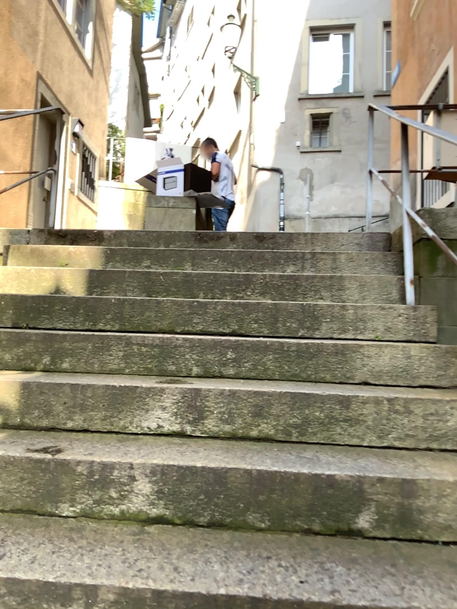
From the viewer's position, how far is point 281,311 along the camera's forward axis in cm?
239

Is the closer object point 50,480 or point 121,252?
point 50,480

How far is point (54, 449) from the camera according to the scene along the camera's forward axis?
147 cm

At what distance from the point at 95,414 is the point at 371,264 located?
1.73 m

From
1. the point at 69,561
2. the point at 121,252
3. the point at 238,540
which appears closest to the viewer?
the point at 69,561

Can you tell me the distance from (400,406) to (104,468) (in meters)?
0.94

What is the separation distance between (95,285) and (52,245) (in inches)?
29.9

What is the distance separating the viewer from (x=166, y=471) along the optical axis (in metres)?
1.37

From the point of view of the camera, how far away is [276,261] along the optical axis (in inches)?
113

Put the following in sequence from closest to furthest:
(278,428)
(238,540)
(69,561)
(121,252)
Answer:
1. (69,561)
2. (238,540)
3. (278,428)
4. (121,252)

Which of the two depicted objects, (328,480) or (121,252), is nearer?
(328,480)

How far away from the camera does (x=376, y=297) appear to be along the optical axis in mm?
2473

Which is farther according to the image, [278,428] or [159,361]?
[159,361]

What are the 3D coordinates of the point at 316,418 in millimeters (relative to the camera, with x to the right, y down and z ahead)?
(286, 381, 1658)

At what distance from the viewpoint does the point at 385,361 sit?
1991mm

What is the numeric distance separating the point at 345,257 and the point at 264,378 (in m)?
1.20

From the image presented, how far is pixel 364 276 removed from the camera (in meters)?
2.67

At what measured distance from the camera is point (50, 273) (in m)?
2.75

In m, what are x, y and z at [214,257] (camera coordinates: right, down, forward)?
(-0.09, -0.27, 2.95)

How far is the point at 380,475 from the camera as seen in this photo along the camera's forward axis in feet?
4.37

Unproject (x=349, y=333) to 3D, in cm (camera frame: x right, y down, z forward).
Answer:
(53, 13, 220)

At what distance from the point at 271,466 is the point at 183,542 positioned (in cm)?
30

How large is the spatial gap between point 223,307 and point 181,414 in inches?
32.7
